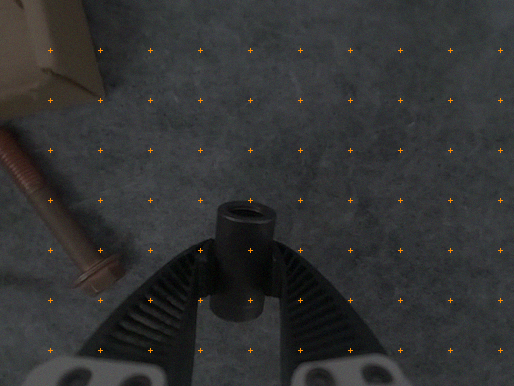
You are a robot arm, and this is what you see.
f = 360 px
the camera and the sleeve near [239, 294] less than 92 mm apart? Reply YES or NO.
NO.
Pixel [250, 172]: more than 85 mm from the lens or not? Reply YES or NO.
YES.
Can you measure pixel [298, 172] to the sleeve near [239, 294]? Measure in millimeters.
55
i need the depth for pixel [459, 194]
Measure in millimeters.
148
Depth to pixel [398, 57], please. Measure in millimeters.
143
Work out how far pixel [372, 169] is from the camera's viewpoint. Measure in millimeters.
147
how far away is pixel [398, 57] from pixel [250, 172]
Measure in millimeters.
73
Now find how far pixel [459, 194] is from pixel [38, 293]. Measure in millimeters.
180
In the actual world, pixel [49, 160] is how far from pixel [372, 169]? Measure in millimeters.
131
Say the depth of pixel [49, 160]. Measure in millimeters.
149
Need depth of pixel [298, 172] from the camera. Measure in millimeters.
148
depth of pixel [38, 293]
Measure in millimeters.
154
